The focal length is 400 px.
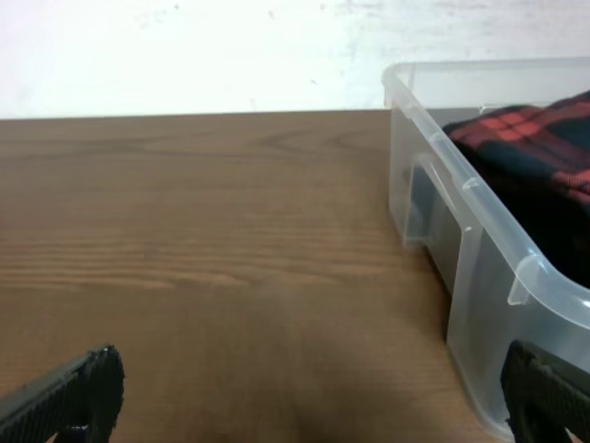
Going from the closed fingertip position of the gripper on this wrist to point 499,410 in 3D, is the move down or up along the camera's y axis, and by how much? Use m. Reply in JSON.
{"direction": "down", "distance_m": 0.070}

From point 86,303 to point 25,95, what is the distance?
42.7 centimetres

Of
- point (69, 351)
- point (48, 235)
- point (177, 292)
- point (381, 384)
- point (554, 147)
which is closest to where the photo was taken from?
point (554, 147)

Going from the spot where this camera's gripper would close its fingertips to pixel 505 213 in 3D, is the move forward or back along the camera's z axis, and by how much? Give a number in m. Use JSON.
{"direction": "forward", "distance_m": 0.075}

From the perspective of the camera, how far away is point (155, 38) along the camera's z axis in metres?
0.538

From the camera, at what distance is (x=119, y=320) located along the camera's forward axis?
30.4 cm

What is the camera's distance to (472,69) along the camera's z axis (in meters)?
0.342

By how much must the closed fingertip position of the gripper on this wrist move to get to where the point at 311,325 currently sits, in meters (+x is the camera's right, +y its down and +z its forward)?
(0.011, 0.043, 0.200)

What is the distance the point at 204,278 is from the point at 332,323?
11.4cm

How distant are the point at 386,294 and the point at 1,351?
28.5 cm

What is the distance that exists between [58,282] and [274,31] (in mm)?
400

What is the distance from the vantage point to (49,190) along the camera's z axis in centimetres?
45.0

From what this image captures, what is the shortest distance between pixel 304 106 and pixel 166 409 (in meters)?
0.464

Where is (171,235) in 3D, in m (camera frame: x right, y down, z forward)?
(-0.117, 0.013, 0.382)

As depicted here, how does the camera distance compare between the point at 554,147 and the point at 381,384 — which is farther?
the point at 381,384

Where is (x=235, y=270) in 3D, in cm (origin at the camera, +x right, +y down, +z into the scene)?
(-5.1, 4.2, 34.3)

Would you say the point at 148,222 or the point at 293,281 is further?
the point at 148,222

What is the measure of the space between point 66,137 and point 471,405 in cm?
57.5

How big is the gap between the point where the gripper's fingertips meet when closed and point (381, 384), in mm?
185

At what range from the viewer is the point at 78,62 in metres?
0.556

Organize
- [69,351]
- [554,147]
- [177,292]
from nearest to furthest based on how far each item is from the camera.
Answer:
[554,147] < [69,351] < [177,292]

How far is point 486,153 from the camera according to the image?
0.233 m

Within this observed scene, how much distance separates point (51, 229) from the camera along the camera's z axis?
39.6cm

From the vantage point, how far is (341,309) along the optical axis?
307 millimetres

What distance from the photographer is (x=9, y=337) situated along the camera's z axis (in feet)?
0.967

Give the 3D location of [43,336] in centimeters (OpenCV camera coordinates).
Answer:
(-18.4, 8.4, 29.5)

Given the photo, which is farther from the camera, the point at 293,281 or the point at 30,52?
the point at 30,52
